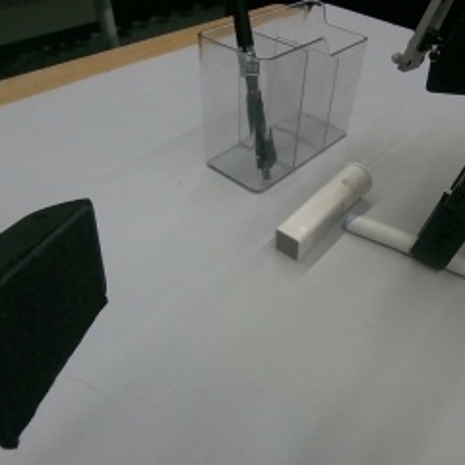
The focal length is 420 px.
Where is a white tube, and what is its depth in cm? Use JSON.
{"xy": [305, 227], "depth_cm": 26.2}
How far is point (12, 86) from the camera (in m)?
0.455
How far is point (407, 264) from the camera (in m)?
0.272
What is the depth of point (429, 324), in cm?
23.8
